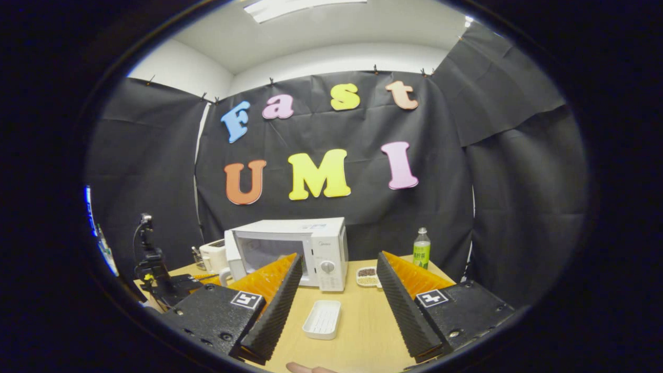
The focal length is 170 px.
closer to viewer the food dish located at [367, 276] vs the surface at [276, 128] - The food dish located at [367, 276]
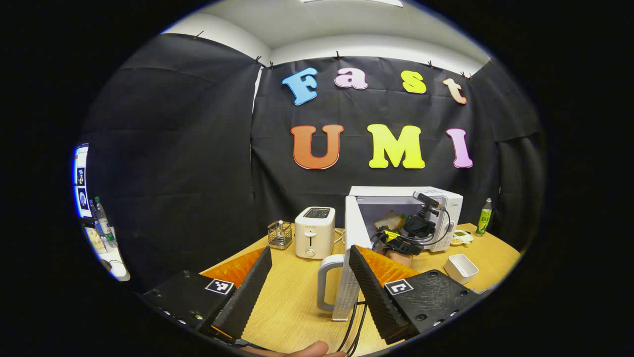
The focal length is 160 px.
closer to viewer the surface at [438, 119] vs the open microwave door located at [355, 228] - The open microwave door located at [355, 228]
